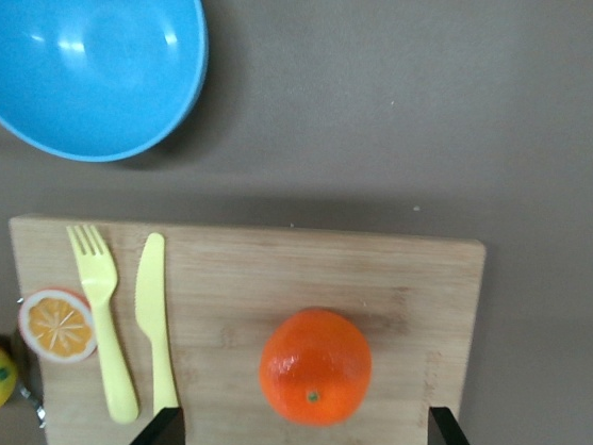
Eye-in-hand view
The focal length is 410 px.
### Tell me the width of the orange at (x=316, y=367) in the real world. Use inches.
3

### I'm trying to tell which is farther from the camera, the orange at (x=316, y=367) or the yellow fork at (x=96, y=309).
yellow fork

